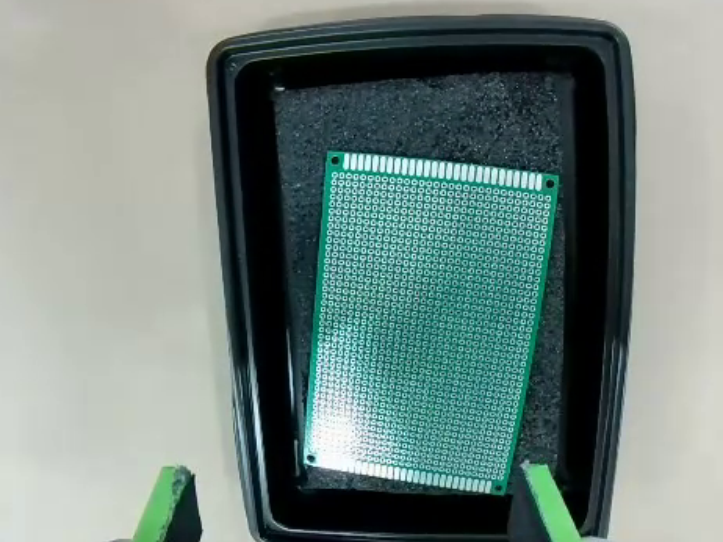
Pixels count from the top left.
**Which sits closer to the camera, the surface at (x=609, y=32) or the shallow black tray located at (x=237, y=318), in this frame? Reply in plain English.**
The surface at (x=609, y=32) is the nearer one.

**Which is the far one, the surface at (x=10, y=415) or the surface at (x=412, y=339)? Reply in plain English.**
It's the surface at (x=10, y=415).

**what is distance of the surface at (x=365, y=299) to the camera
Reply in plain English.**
7.9 in or so.

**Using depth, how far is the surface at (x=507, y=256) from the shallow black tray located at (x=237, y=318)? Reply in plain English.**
I get 3.8 in.

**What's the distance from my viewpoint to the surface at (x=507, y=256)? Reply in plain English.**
Looks like 7.5 in.

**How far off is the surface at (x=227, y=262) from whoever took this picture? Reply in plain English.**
Maybe 7.5 in.

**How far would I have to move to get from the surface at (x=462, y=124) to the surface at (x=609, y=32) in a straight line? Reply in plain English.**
2.4 in

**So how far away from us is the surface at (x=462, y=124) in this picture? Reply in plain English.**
About 7.5 in.

